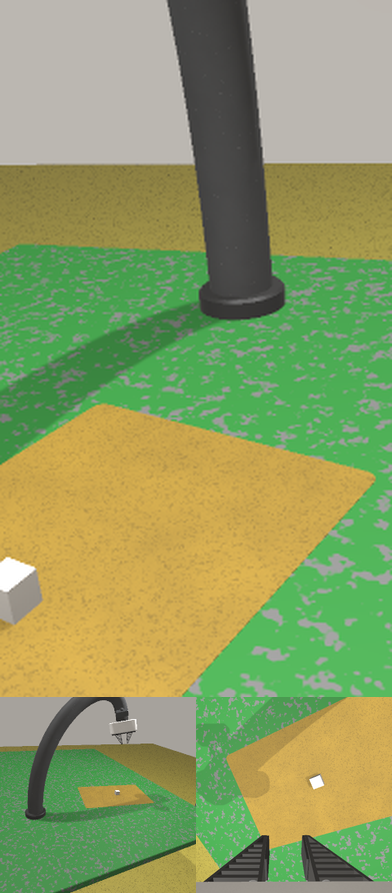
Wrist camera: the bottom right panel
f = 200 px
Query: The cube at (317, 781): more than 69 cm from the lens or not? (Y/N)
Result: N
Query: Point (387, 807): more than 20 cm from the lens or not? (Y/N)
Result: Y
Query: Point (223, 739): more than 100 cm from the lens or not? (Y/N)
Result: N
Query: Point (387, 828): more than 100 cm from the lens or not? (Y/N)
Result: N
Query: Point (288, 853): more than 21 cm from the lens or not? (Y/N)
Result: Y
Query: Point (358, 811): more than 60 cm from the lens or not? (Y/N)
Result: N
